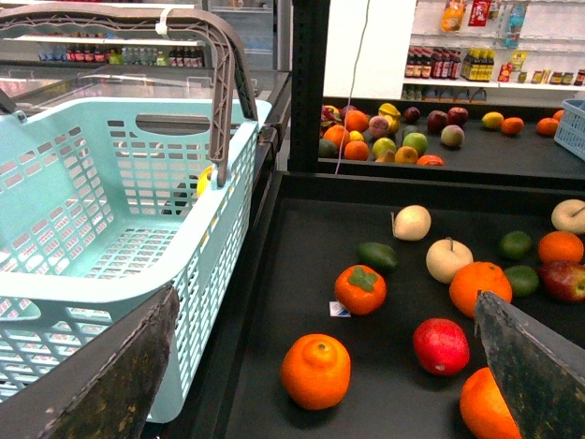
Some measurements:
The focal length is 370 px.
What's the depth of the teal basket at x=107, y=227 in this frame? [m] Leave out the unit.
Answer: 0.55
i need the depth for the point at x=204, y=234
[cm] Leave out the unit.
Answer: 24
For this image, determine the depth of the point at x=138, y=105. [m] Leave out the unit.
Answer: 0.50
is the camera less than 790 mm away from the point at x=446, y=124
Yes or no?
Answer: no
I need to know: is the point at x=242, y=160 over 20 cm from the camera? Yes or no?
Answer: yes
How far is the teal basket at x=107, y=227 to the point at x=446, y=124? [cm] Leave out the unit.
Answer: 138
